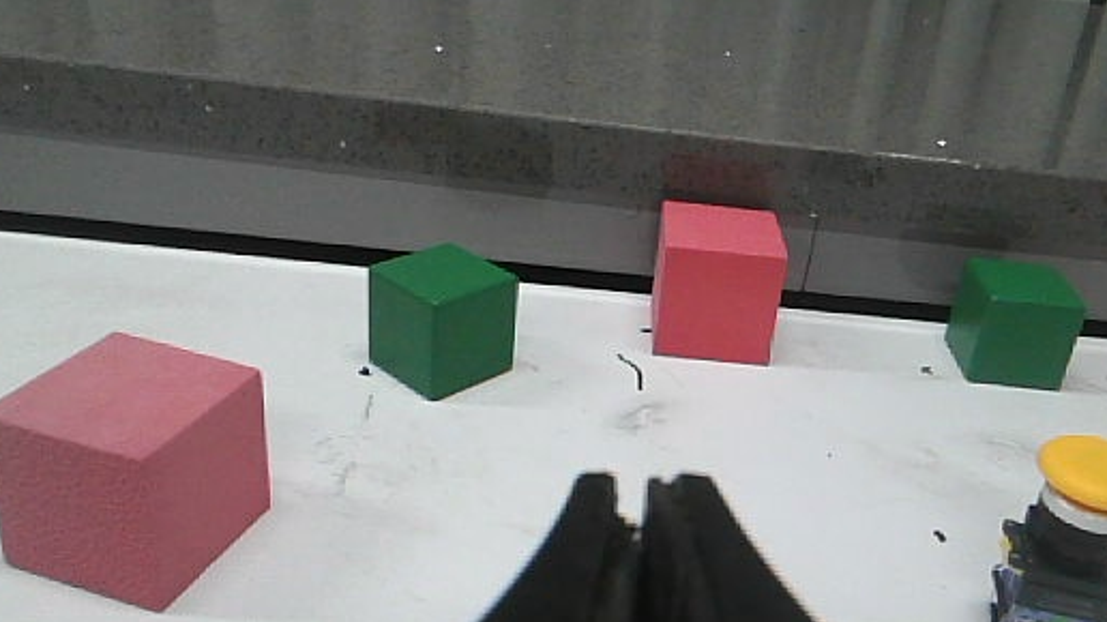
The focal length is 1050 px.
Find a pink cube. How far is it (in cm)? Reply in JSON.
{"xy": [127, 455], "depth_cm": 31.0}
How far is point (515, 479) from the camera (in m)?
0.420
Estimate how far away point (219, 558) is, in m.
0.361
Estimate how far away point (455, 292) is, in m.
0.452
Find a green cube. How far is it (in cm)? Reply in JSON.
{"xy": [443, 305], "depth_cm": 44.5}
